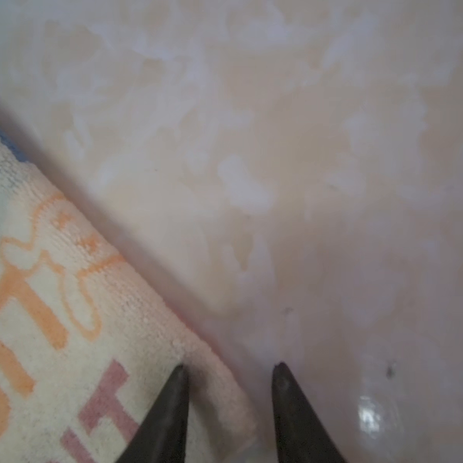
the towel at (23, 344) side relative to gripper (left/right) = left
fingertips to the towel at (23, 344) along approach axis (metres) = 0.017
